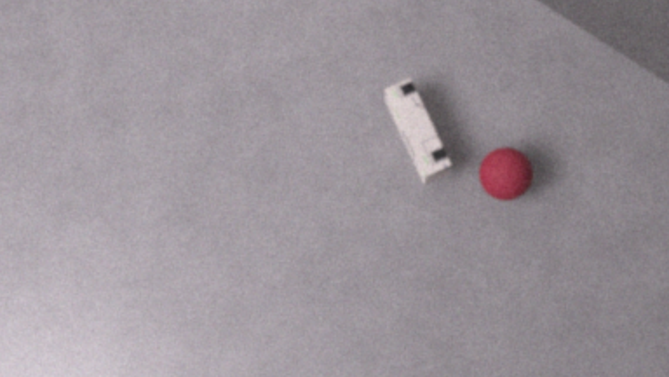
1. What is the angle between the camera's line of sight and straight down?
13°
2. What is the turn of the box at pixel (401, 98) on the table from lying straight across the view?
67°
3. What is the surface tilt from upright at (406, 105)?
89°
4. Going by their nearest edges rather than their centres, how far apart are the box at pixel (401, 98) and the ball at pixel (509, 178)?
3.5 centimetres
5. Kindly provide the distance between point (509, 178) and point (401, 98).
16.7 centimetres
